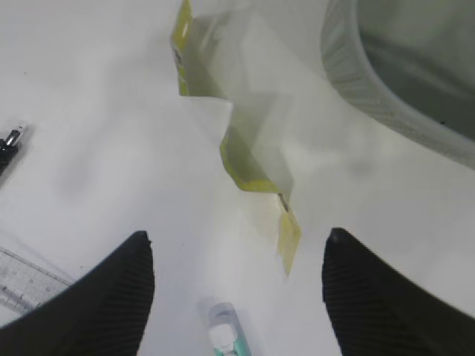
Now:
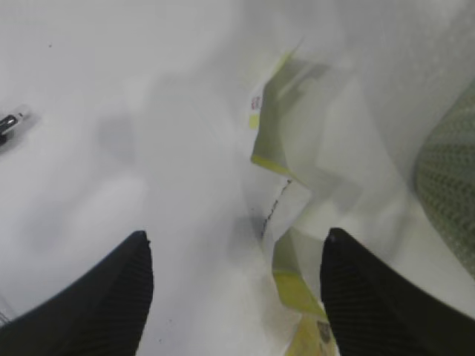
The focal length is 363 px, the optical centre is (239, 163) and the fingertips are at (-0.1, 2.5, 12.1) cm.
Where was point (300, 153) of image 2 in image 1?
[235, 86]
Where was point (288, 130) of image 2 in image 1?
[217, 72]
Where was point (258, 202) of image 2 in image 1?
[213, 132]
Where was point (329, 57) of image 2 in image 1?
[227, 5]
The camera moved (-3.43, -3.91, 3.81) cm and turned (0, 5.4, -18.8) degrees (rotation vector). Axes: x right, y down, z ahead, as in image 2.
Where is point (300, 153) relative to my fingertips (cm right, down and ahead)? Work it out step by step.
In image 1: (235, 86)
Lens distortion: small
With the camera's turn undone = (235, 86) rotated by (0, -5.4, 18.8) degrees = (226, 83)
Shift in x = 226 − 300 = -74 px
Pixels from centre = 226 − 239 = -13 px
Depth = (focal length × move right − pixels from centre × move ahead) / shift = (363 × (-3.43) − (-13) × 3.81) / (-74) = (-1245.09 − (-49.53)) / (-74) = -1195.56 / (-74) = 16.2 cm
Right of the camera = (x − centre x) × depth / focal length = (300 − 239) × 16.2 / 363 = 2.7 cm
Down from the camera = (y − centre y) × depth / focal length = (153 − 163) × 16.2 / 363 = -0.4 cm
From the fingertips = (right, down, depth) − fingertips = (2.7, -0.4, 16.2) − (-0.1, 2.5, 12.1) = (2.8, -2.9, 4.1) cm
Between the fingers? no
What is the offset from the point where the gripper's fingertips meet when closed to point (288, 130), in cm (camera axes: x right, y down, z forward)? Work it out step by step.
In image 1: (217, 72)
Lens distortion: small
With the camera's turn undone = (217, 72) rotated by (0, -5.4, 18.8) degrees = (214, 64)
Shift in x = 214 − 288 = -74 px
Pixels from centre = 214 − 239 = -25 px
Depth = (focal length × move right − pixels from centre × move ahead) / shift = (363 × (-3.43) − (-25) × 3.81) / (-74) = (-1245.09 − (-95.25)) / (-74) = -1149.84 / (-74) = 15.5 cm
Right of the camera = (x − centre x) × depth / focal length = (288 − 239) × 15.5 / 363 = 2.1 cm
Down from the camera = (y − centre y) × depth / focal length = (130 − 163) × 15.5 / 363 = -1.4 cm
From the fingertips = (right, down, depth) − fingertips = (2.1, -1.4, 15.5) − (-0.1, 2.5, 12.1) = (2.2, -3.9, 3.4) cm
Between the fingers? no
